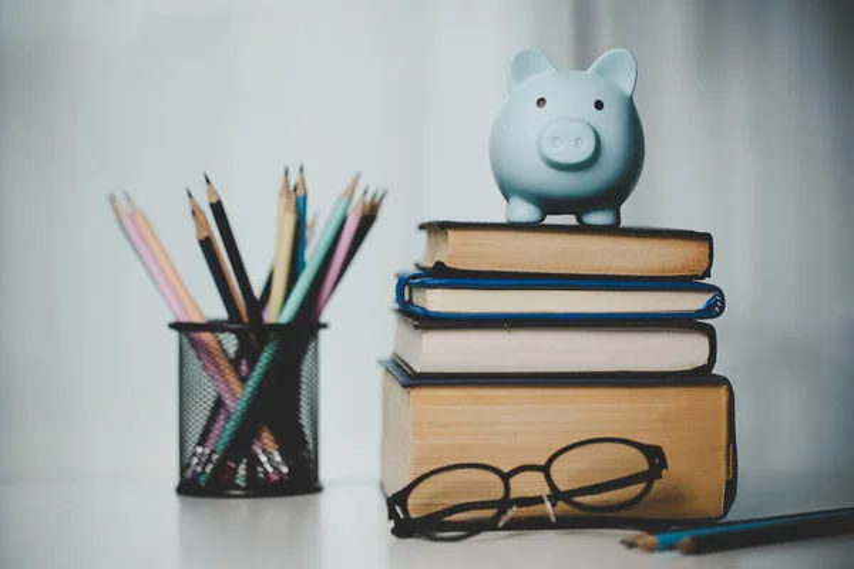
How far is the blue book located at (555, 298) to the eyeglasses located at (491, 491)? Tell me briefly. 9.8 cm
If you measured straight from the colored pencil located at (285, 317) to the blue piggy bank located at (568, 140) with a ruler, what would you get? Tell me briefly. Approximately 19.6 cm.
Is the colored pencil located at (285, 317) set back farther from the camera than the eyeglasses located at (491, 491)? (Y/N) Y
What's the distance from my viewpoint to the blue piggy bank located at (568, 140)? Tell me briefly. About 86.4 cm from the camera.
